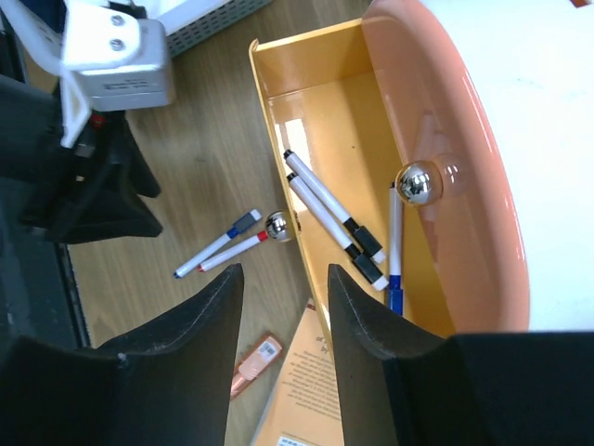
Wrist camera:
<question>Scanning the photo from its right edge to its left, does the centre come before or after the blue-capped marker at x=394, y=242?</question>
<answer>After</answer>
<question>If an object at the centre and the blue-capped marker at x=394, y=242 were listed from right to left, would the blue-capped marker at x=394, y=242 be listed before or after the centre object?</question>
<answer>Before</answer>
